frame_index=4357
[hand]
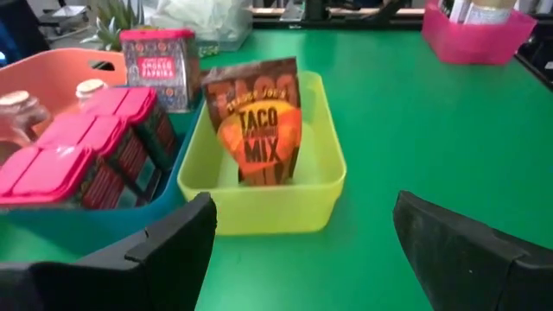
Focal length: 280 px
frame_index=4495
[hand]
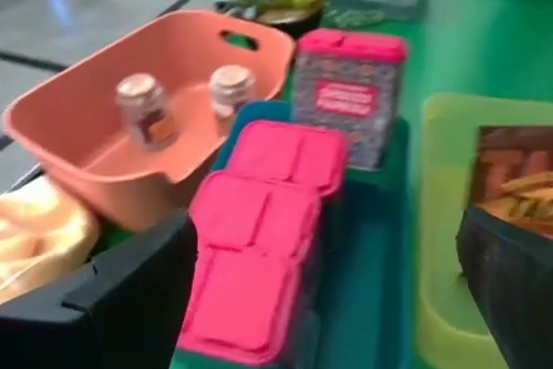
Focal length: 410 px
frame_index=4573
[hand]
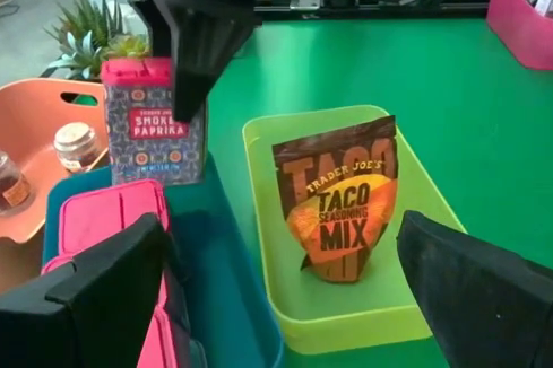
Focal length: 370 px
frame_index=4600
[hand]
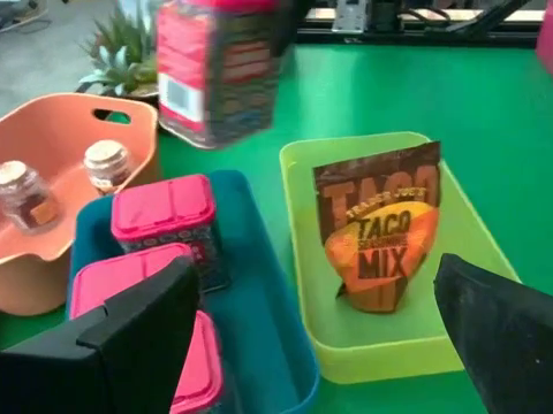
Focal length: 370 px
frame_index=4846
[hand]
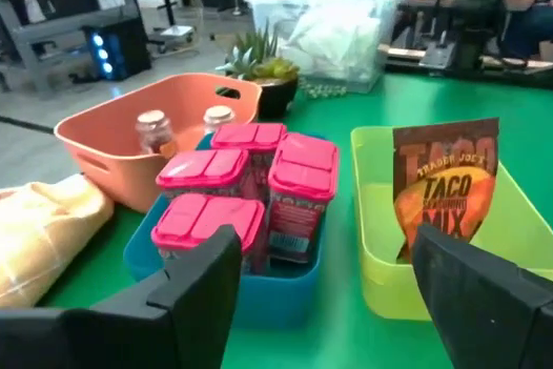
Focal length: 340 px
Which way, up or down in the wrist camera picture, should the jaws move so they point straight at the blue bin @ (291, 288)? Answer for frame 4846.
down
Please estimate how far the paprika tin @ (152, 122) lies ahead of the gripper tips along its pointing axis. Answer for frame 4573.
0.128m
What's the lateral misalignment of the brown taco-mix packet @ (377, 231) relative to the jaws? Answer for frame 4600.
0.047m right
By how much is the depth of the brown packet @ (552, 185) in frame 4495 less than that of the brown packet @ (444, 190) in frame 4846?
0.045m
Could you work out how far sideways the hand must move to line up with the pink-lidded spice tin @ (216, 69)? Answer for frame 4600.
0.044m left
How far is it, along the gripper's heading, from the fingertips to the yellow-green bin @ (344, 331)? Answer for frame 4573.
0.067m
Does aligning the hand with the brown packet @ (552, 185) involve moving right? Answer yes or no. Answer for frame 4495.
yes
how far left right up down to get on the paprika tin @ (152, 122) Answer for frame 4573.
0.070m left, then 0.004m up
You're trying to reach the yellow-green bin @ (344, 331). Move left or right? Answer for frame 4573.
right
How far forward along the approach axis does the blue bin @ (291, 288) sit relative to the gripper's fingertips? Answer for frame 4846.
0.082m
